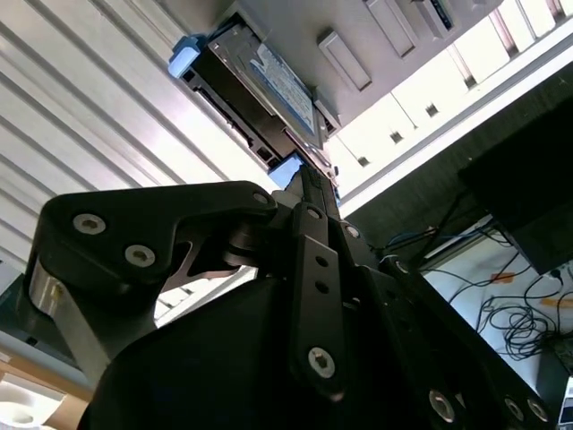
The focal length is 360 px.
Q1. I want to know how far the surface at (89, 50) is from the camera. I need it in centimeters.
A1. Somewhere near 30.9 cm.

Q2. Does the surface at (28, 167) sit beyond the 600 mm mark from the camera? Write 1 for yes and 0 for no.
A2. 0

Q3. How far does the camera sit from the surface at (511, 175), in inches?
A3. Its depth is about 41.9 in.

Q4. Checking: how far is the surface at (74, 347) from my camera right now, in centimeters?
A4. Approximately 7.3 cm.

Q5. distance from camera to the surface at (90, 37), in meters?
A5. About 0.303 m from the camera.

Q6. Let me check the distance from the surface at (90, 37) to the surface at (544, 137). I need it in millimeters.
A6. About 1211 mm, straight-line.

